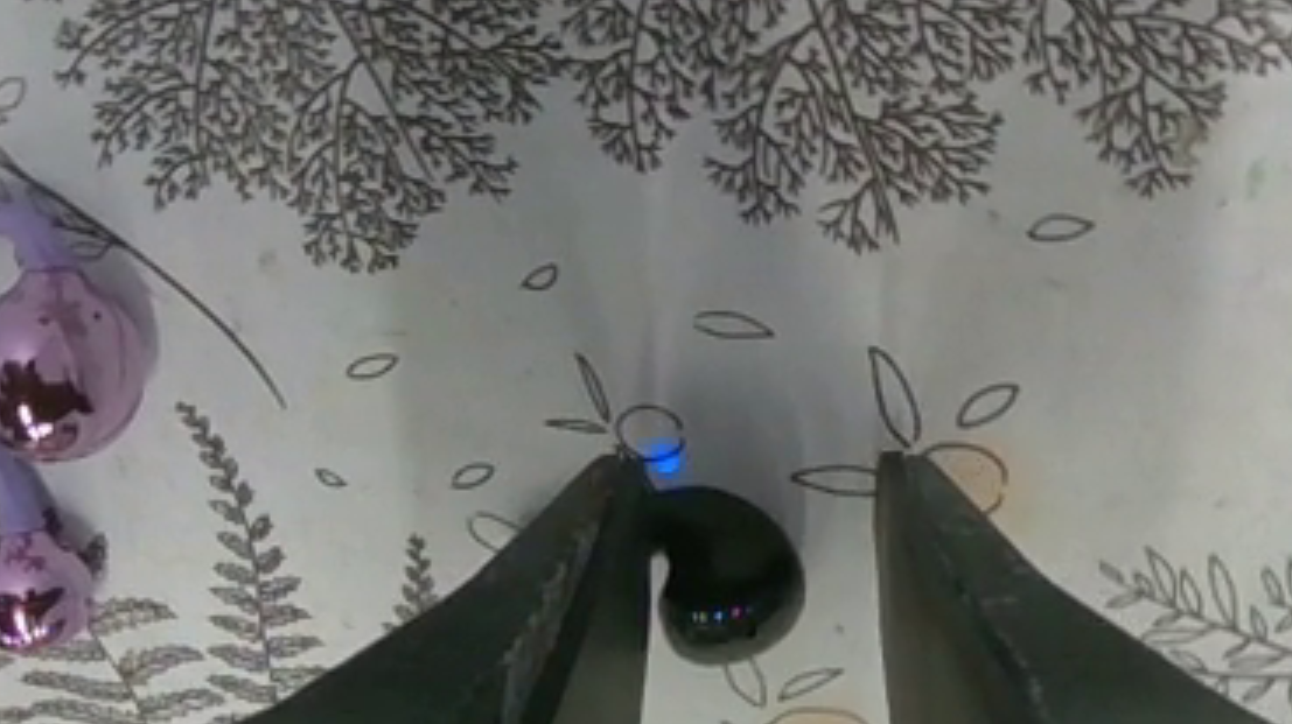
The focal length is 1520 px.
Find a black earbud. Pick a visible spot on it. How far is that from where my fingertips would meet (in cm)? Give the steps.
Where the fingertips would meet: pixel (762, 494), depth ~ 14.9 cm
Black earbud: pixel (726, 568), depth ~ 15.7 cm
Forward = object depth - fingertip depth = 15.7 - 14.9 = 0.8 cm
Right of the fingertips ~ -0.4 cm
Down from the fingertips ~ 0.9 cm
Straight-line distance = sqrt(forward**2 + right**2 + down**2) = sqrt(0.8**2 + (-0.4)**2 + 0.9**2) = 1.3 cm
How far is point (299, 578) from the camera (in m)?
0.168
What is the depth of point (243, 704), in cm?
17.5
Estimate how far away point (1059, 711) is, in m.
0.085
